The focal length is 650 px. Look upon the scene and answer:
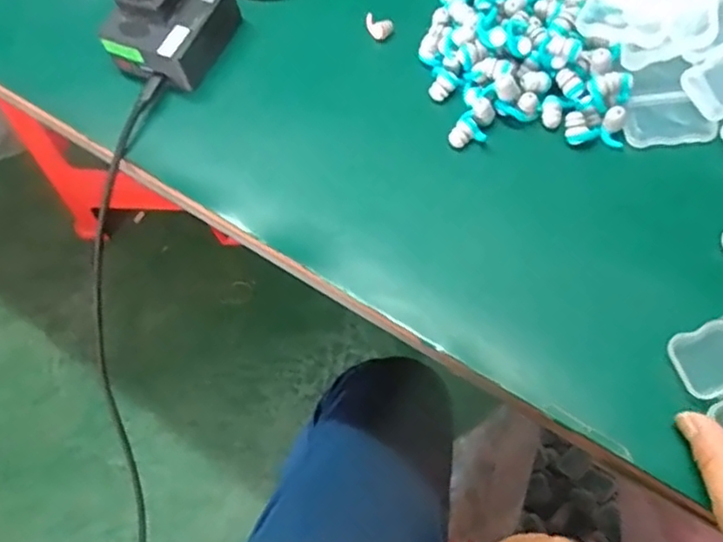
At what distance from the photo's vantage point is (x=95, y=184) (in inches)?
47.01

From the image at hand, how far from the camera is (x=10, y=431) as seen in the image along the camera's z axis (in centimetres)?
115.9

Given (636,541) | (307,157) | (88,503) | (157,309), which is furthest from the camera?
(157,309)

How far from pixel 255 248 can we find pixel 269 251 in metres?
0.010

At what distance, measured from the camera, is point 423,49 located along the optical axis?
46.1 centimetres

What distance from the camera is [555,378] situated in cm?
35.9

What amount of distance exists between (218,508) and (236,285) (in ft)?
1.328

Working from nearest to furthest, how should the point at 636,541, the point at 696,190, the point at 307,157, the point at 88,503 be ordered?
the point at 696,190
the point at 307,157
the point at 636,541
the point at 88,503

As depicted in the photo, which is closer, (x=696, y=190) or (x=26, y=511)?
(x=696, y=190)

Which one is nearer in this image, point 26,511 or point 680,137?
point 680,137

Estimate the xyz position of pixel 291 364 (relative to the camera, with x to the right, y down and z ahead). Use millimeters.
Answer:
(-126, 171, 1175)

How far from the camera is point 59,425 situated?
115.7 cm

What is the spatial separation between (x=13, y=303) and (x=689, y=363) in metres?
1.369

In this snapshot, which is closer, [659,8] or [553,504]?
[659,8]

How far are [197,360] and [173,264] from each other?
0.666 ft

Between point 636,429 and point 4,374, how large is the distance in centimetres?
117.2

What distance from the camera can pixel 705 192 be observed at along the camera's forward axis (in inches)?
15.86

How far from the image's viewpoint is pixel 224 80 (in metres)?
0.494

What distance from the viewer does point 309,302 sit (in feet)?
3.954

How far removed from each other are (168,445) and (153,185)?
789 mm

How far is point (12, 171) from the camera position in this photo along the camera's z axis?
1.453 meters

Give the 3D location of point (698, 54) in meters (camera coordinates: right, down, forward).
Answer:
(0.210, -0.134, 0.418)

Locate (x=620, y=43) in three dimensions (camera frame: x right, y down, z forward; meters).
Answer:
(0.168, -0.147, 0.435)
